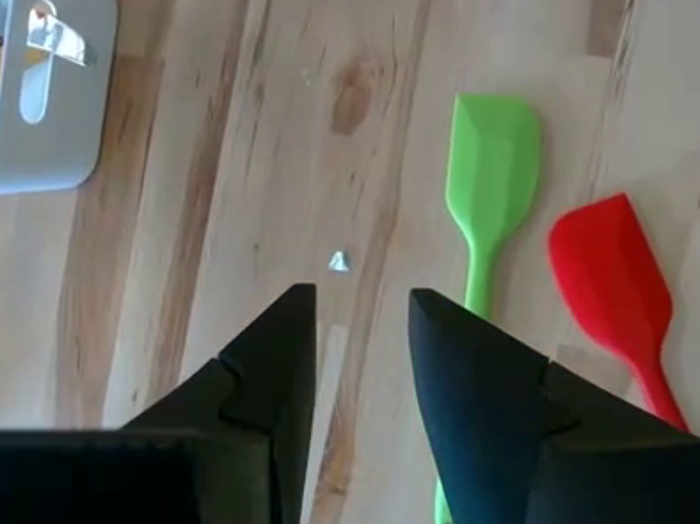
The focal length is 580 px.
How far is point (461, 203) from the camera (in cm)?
26.1
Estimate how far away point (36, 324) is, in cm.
34.9
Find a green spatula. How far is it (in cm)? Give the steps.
Position in the image: (487, 185)
Opposite edges: (448, 203), (528, 210)
Span in the image = √((528 − 448)² + (210 − 203)²) = 80 px
True span ≈ 3.4 cm
Depth = focal length × true span / span in the image = 580 × 3.4 / 80 = 24.6 cm
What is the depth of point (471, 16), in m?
0.26
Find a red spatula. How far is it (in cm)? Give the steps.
Position in the image: (615, 293)
Opposite edges: (590, 337), (671, 302)
Span in the image = √((671 − 590)² + (337 − 302)²) = 88 px
True span ≈ 3.5 cm
Depth = focal length × true span / span in the image = 580 × 3.5 / 88 = 23.1 cm
